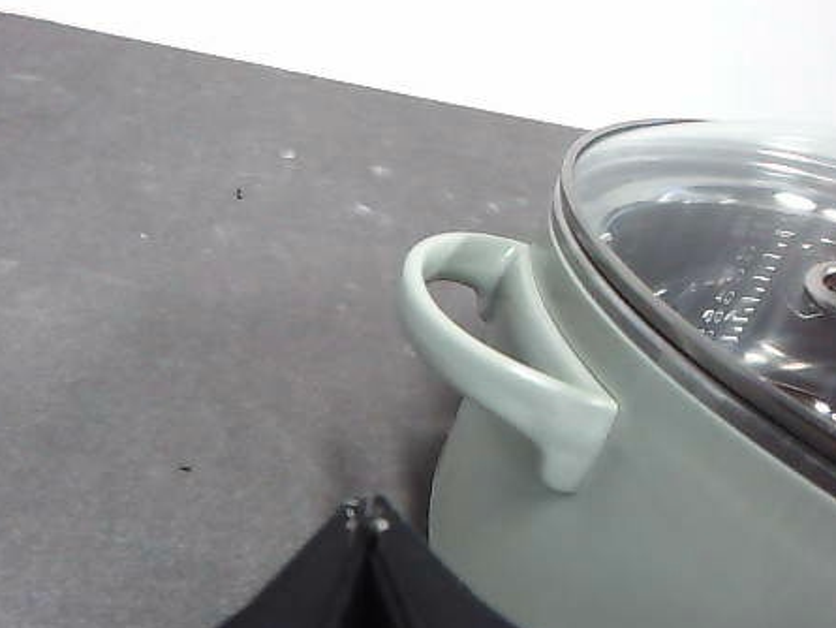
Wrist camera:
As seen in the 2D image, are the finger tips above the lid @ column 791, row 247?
no

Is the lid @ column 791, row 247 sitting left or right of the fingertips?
right

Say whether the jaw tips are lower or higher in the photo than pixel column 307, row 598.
higher

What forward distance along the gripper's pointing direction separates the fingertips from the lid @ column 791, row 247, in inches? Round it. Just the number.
7

